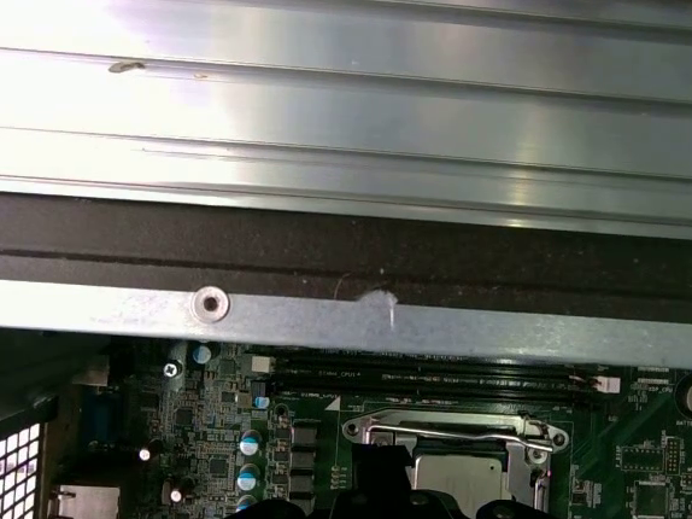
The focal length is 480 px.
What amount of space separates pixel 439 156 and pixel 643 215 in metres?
0.12

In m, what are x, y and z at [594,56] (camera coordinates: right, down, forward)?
(0.133, -0.109, 0.255)

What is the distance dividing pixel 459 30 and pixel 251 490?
0.25 meters

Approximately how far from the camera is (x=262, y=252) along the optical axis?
0.07 meters

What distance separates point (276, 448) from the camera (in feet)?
0.69

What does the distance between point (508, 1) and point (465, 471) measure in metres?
0.24

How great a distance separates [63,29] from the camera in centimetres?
24.1

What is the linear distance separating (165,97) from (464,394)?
0.21m

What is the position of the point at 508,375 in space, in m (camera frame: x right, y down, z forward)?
(0.073, 0.052, 0.214)

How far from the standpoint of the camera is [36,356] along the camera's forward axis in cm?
12.4

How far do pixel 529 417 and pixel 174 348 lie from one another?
0.16 meters

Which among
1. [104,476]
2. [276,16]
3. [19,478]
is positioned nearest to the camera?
[19,478]

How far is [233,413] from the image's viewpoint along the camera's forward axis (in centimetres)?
21.0

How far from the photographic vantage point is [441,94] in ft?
0.83

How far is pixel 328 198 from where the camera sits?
0.25 meters

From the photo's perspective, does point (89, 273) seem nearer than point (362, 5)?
Yes

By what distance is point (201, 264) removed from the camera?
0.07 meters

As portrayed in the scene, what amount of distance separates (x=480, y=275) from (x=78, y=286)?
5.6 centimetres

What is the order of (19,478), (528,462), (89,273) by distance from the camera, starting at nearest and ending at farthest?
(89,273)
(19,478)
(528,462)

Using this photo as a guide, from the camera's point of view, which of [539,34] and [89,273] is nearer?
[89,273]

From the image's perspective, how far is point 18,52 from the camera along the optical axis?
239mm

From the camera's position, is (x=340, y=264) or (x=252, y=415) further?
(x=252, y=415)

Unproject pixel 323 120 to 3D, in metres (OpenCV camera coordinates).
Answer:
(-0.012, -0.073, 0.252)
